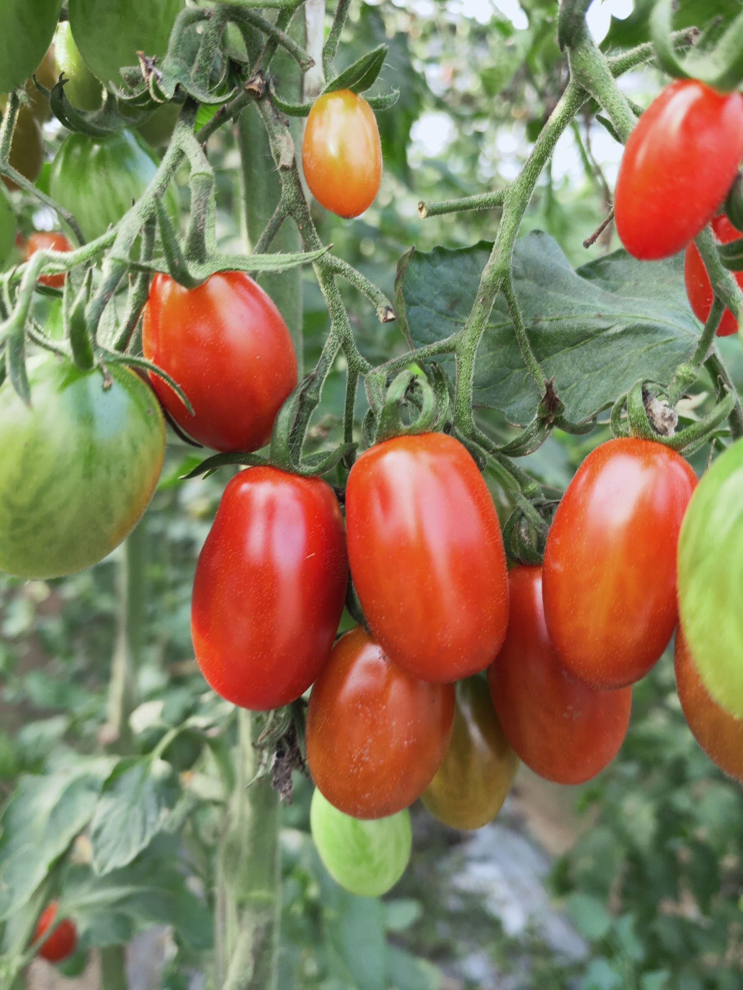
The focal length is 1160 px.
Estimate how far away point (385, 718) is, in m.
0.240
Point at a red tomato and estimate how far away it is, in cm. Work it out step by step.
Location: (427, 557)
Edges: (401, 438), (455, 679)
Apparent span = sqrt((455 - 401)^2 + (679 - 438)^2) = 247 px
Real span: about 4.7 cm
Distance from the camera = focal length * real span / apparent span = 1160 * 4.7 / 247 = 22.1 cm
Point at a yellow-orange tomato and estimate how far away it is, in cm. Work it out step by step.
Location: (473, 762)
Edges: (463, 828), (483, 679)
Apparent span = sqrt((483 - 463)^2 + (828 - 679)^2) = 150 px
Real span: about 3.5 cm
Distance from the camera = focal length * real span / apparent span = 1160 * 3.5 / 150 = 27.1 cm
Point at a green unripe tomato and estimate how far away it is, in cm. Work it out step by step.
Location: (103, 179)
Edges: (50, 181), (171, 186)
Apparent span = sqrt((171 - 50)^2 + (186 - 181)^2) = 121 px
Real span: about 2.9 cm
Distance from the camera = focal length * real span / apparent span = 1160 * 2.9 / 121 = 27.8 cm
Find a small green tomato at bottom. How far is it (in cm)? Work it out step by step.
Location: (360, 847)
Edges: (310, 818), (404, 871)
Apparent span = sqrt((404 - 310)^2 + (871 - 818)^2) = 108 px
Real span: about 2.9 cm
Distance from the camera = focal length * real span / apparent span = 1160 * 2.9 / 108 = 31.1 cm
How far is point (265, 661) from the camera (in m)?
0.236
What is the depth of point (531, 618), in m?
0.245
